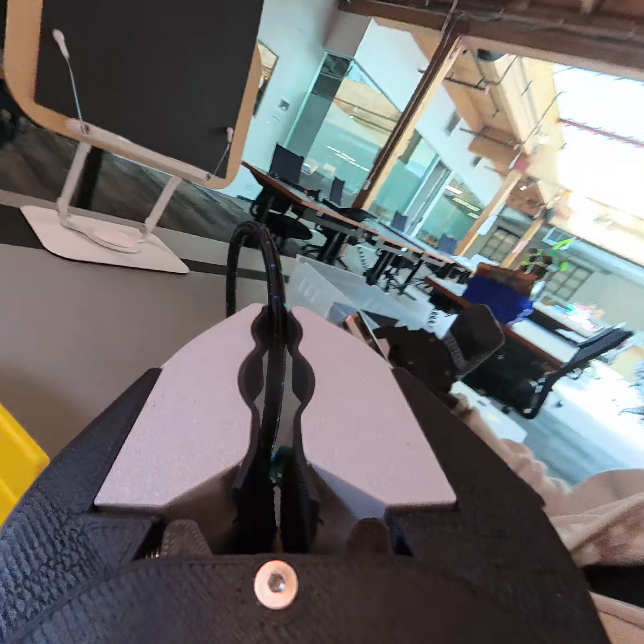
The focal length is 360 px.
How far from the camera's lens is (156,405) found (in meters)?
0.079

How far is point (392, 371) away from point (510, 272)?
6.606 ft

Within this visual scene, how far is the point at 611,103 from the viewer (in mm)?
4784

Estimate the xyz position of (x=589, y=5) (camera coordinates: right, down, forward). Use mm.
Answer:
(2296, -2738, 3614)

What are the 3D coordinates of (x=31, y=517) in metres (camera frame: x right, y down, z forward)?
(-0.050, 0.034, 0.054)

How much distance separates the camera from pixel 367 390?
89 mm

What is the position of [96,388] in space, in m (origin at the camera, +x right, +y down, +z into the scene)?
(-0.203, 0.062, 0.300)

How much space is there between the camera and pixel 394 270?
5.019 meters

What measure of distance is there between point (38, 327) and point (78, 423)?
0.131m

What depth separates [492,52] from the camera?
4563 mm

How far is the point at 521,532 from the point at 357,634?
1.31 inches

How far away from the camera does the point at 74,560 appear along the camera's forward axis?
5.0 centimetres

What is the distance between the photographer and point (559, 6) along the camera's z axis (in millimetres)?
3958

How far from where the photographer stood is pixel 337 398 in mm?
86

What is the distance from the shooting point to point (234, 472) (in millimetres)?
66

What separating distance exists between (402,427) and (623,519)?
29.5 centimetres

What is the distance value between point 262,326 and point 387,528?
0.069m
